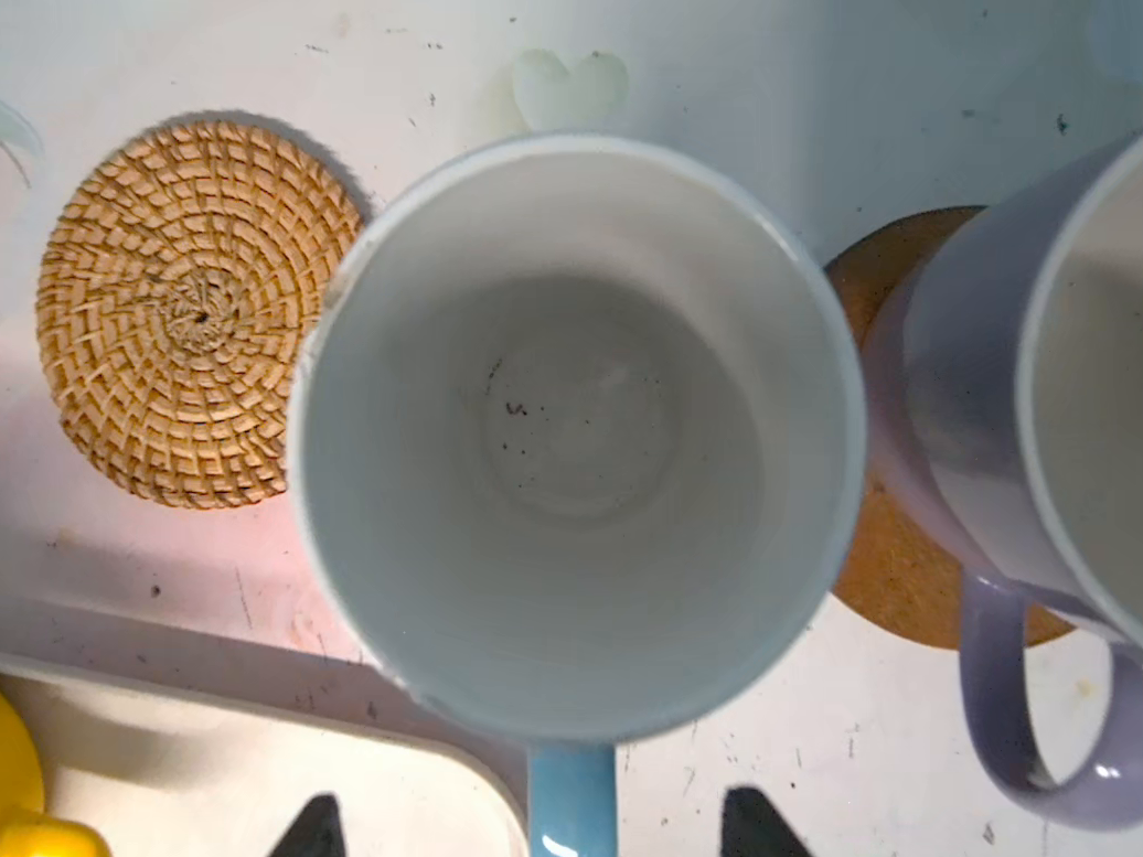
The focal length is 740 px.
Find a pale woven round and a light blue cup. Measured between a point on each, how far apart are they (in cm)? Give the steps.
Pale woven round: pixel (201, 239), depth ≈ 22.5 cm
Light blue cup: pixel (576, 418), depth ≈ 21.5 cm
Gap across the image ≈ 12.4 cm
Depth gap = 22.5 - 21.5 = 1.0 cm
Total distance = √(gap across the image² + depth gap²) = √(12.4² + 1.0²) = 12.4 cm
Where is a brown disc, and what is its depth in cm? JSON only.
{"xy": [899, 584], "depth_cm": 20.1}
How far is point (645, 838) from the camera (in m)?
0.216
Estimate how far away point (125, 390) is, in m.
0.226
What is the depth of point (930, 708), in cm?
21.1
